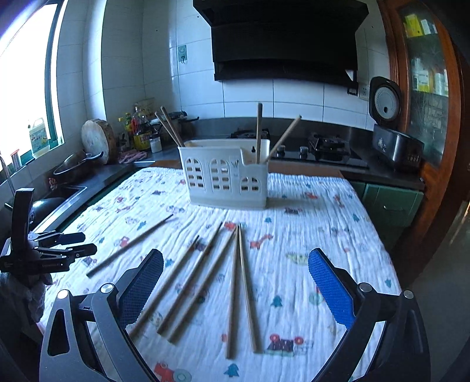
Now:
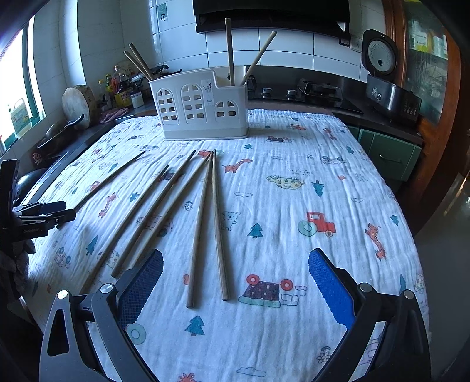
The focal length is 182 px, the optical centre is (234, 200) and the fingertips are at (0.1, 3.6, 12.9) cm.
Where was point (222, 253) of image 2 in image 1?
[251, 318]
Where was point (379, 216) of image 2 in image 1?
[375, 282]
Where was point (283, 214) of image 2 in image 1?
[297, 288]
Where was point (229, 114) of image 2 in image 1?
[252, 189]
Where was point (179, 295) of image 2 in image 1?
[218, 349]
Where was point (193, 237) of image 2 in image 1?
[227, 305]
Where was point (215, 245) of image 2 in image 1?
[246, 312]
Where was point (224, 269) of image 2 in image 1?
[253, 330]
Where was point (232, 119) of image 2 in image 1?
[255, 193]
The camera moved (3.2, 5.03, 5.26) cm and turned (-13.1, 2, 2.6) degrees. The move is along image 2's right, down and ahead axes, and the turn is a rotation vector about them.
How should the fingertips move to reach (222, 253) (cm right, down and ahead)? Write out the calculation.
Match in image 1: (251, 318)
Lens distortion: too large to triangulate
Estimated depth ≈ 16.6 cm
Right of the camera ≈ -1.1 cm
Down from the camera ≈ 5.0 cm
Offset = (right, down, depth) − fingertips = (-1.1, 5.0, 16.6) − (0.1, 3.6, 12.9) = (-1.2, 1.4, 3.7) cm
Is that point where the fingertips would close? no
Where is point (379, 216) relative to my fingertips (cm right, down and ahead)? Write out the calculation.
Match in image 1: (375, 282)
Lens distortion: too large to triangulate
Estimated depth ≈ 18.1 cm
Right of the camera ≈ 19.2 cm
Down from the camera ≈ 2.1 cm
Offset = (right, down, depth) − fingertips = (19.2, 2.1, 18.1) − (0.1, 3.6, 12.9) = (19.1, -1.5, 5.2) cm
Is that point where the fingertips would close? no
